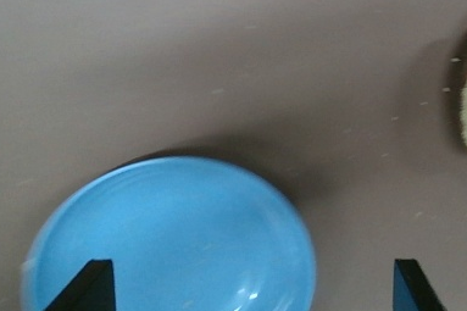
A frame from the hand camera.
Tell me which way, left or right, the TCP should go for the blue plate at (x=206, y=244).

Left

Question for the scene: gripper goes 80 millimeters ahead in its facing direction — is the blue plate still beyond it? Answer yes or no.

Yes

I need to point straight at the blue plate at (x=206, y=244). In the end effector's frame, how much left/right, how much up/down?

49 millimeters left, then 69 millimeters down

